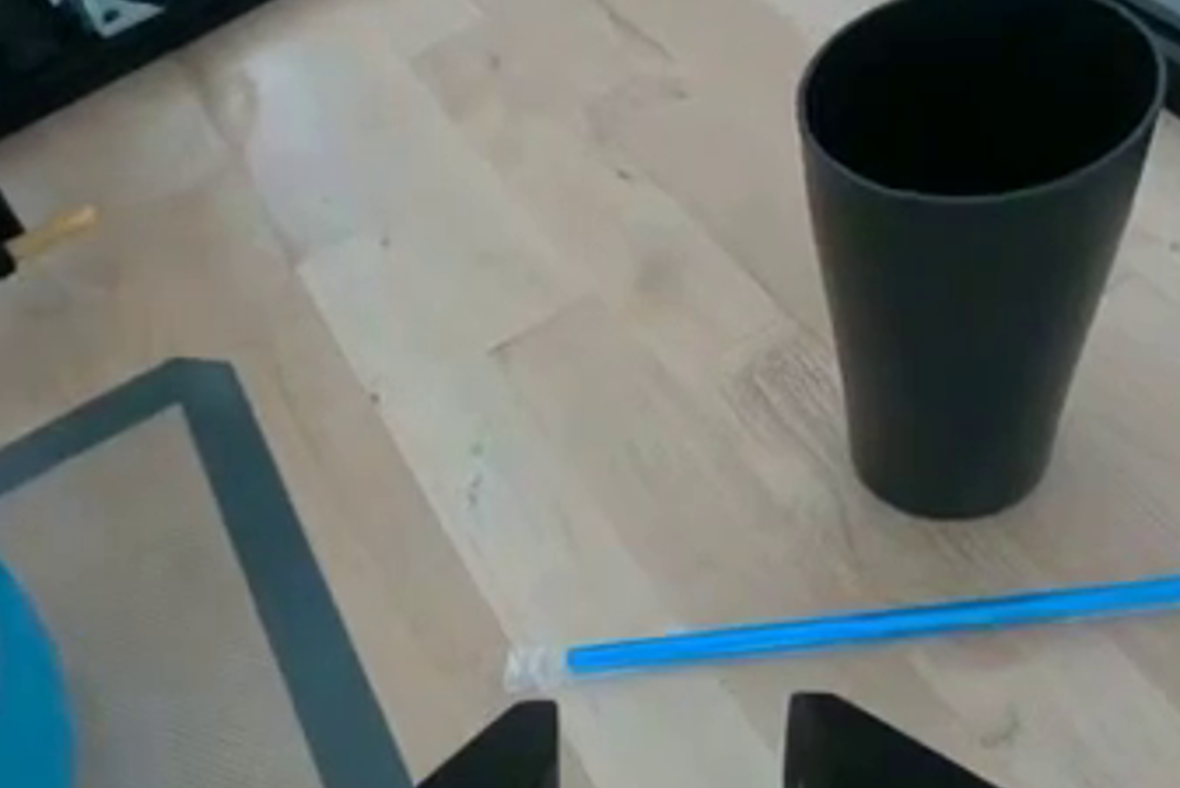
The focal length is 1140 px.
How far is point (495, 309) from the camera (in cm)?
43.1
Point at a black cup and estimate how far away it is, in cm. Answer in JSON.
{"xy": [971, 225], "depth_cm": 23.3}
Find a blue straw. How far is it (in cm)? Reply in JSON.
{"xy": [1062, 611], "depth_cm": 31.0}
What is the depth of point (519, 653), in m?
0.346
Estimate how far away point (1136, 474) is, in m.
0.329
